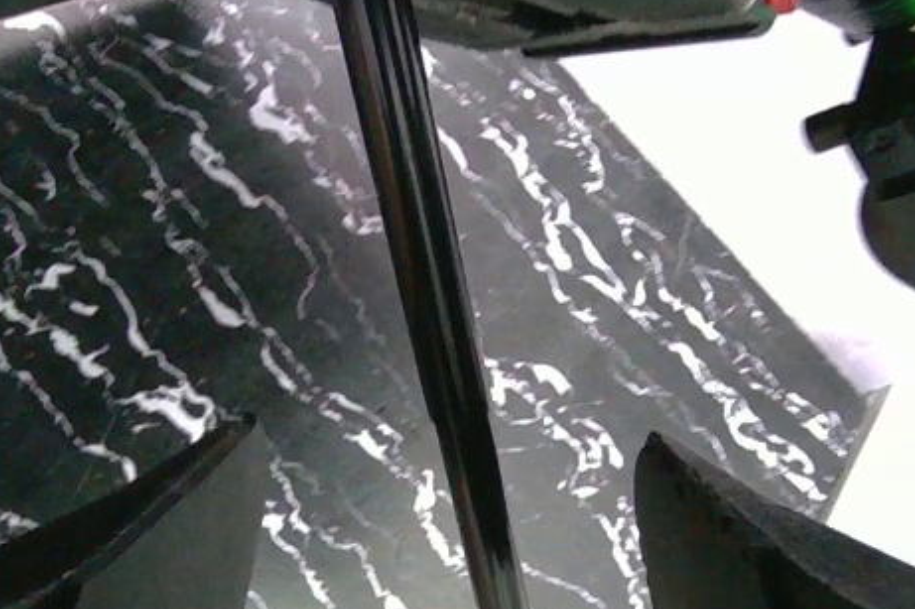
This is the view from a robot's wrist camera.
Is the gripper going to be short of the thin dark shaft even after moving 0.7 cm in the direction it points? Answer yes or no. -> yes
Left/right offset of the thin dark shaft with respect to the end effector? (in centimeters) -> 0.8 cm left
